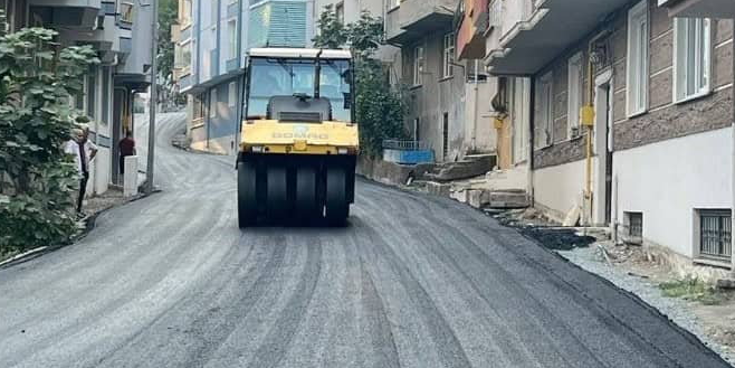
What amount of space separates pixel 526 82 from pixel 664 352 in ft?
73.9

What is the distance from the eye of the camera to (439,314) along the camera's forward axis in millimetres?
13623

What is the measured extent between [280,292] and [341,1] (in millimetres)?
43545

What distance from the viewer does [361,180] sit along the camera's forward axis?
143 feet

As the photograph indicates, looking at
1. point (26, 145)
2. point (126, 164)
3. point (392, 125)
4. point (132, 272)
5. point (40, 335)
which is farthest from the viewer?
point (392, 125)

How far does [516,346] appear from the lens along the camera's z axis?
1171 centimetres

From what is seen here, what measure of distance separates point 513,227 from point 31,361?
1424 centimetres

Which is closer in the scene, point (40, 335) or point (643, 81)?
point (40, 335)

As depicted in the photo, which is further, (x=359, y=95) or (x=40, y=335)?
(x=359, y=95)

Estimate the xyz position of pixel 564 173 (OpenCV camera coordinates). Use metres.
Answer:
(3.85, -0.19, 27.10)

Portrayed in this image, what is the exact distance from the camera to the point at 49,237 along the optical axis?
2147 cm

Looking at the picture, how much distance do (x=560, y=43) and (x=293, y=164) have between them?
6.02 m

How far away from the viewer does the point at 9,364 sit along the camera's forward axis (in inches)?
419

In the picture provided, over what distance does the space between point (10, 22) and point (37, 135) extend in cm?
662

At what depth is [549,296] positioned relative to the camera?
15.0 metres

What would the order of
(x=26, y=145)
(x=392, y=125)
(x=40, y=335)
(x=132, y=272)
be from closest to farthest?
(x=40, y=335) → (x=132, y=272) → (x=26, y=145) → (x=392, y=125)

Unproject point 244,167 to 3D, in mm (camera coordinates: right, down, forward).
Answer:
(-2181, -295, 24420)

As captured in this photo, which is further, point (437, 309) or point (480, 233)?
point (480, 233)

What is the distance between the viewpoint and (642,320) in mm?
13208

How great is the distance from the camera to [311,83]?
83.7 feet

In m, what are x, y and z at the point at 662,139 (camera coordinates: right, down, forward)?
(4.05, -0.61, 19.07)

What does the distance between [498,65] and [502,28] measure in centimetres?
262

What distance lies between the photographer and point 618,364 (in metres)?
10.9
